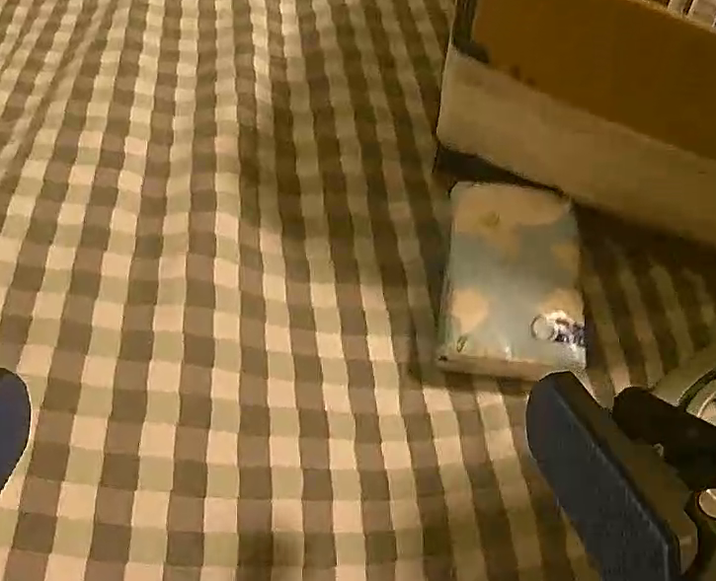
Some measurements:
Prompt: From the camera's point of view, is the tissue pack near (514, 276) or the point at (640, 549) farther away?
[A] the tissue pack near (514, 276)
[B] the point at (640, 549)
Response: [A] the tissue pack near (514, 276)

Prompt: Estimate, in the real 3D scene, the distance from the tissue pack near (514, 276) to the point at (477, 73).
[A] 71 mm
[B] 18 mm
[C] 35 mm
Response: [A] 71 mm

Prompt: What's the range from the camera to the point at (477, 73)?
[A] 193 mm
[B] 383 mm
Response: [A] 193 mm

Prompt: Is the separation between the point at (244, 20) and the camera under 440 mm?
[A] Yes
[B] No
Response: [A] Yes

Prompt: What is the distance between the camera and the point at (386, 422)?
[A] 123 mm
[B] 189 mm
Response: [B] 189 mm

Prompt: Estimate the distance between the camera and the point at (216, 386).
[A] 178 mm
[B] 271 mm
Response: [A] 178 mm

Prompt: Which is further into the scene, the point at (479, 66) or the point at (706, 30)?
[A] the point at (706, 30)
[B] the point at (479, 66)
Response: [B] the point at (479, 66)

